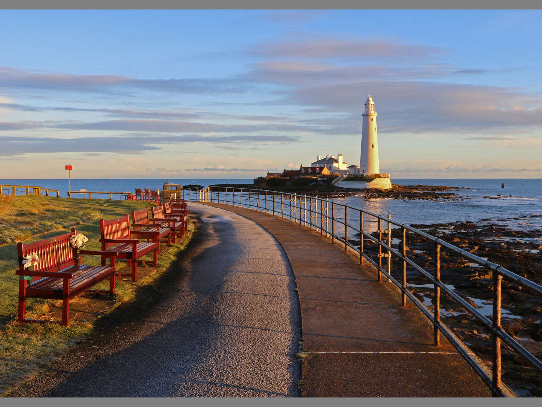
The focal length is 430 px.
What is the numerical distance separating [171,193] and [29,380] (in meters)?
22.0

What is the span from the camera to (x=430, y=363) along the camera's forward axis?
392cm

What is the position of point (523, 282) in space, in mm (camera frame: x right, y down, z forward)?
(1668, 519, 2882)

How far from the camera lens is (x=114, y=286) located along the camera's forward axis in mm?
6331

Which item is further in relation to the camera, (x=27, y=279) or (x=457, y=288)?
(x=457, y=288)

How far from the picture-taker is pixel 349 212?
43.8 meters

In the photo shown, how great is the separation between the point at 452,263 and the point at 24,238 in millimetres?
13717

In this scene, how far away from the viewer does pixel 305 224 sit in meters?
17.3

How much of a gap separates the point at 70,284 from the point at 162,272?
9.37 feet

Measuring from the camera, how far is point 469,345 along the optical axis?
7116 mm

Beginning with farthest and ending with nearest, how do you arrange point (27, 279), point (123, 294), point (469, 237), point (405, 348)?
point (469, 237)
point (123, 294)
point (27, 279)
point (405, 348)

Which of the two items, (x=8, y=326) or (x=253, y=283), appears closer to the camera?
(x=8, y=326)

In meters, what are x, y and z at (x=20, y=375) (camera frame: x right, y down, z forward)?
(-2.15, 1.48, 3.72)

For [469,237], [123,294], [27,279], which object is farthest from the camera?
[469,237]

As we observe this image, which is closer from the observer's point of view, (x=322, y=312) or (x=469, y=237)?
(x=322, y=312)

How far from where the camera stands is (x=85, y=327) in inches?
193

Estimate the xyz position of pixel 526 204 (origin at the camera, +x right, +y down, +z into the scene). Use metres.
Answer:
(37.26, 0.09, 63.55)

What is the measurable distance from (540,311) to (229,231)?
332 inches

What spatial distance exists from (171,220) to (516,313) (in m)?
8.24

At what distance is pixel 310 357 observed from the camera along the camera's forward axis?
4.08 meters

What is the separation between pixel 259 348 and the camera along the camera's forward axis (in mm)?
4382

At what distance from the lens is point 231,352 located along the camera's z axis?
426 centimetres

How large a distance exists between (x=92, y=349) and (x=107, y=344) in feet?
0.58
